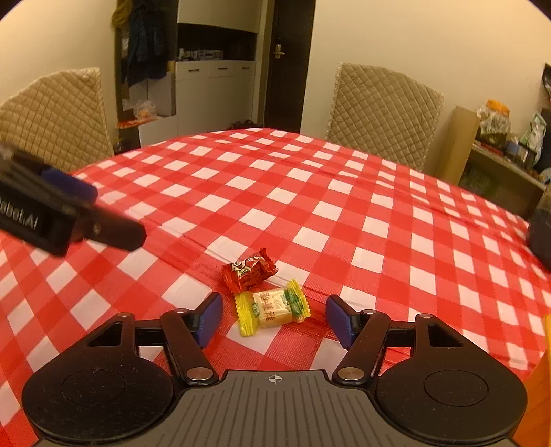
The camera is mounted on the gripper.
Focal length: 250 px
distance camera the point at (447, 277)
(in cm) Around 19.4 cm.
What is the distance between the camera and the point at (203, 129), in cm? About 230.1 cm from the camera.
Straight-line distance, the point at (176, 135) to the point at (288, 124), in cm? Just about 140.4 cm.
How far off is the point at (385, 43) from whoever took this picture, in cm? Depth: 83.5 cm.
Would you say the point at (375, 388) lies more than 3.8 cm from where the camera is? yes
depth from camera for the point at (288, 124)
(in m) The camera is 2.886 m from the point at (288, 124).
